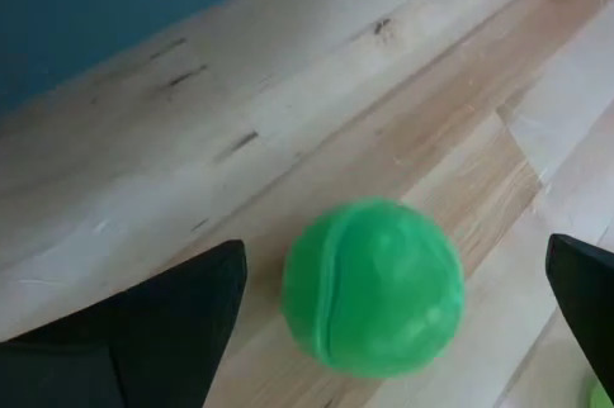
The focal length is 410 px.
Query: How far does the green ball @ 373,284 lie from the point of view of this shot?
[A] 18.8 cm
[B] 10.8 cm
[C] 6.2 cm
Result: B
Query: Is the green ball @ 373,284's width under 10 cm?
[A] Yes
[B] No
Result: A
